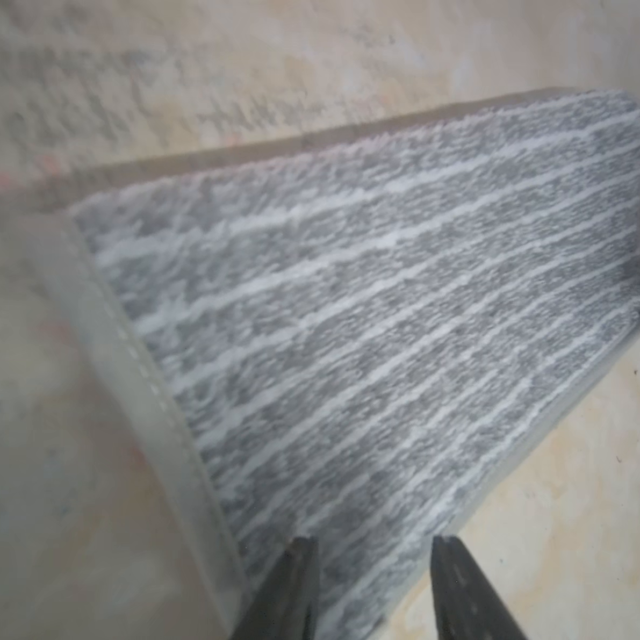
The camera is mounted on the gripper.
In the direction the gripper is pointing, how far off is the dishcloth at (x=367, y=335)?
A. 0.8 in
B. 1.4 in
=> B.
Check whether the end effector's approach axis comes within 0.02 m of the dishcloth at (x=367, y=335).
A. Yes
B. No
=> B.
